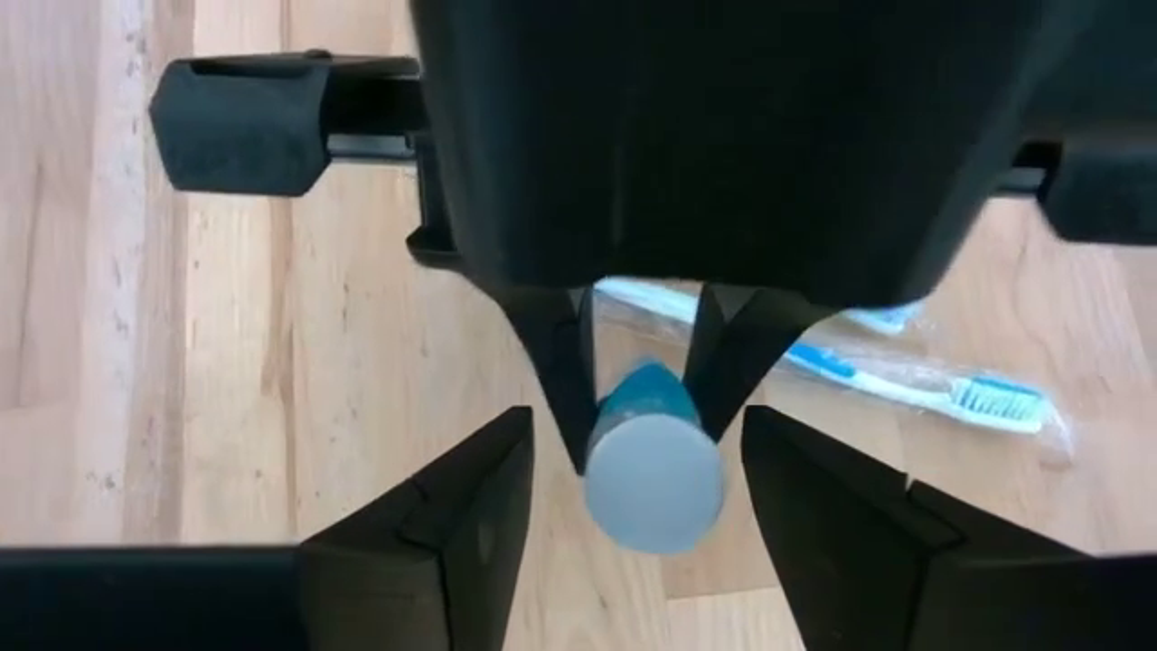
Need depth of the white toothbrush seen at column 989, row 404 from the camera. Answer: 20.4 cm
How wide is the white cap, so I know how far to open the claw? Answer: 2.1 cm
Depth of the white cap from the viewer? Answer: 8.9 cm
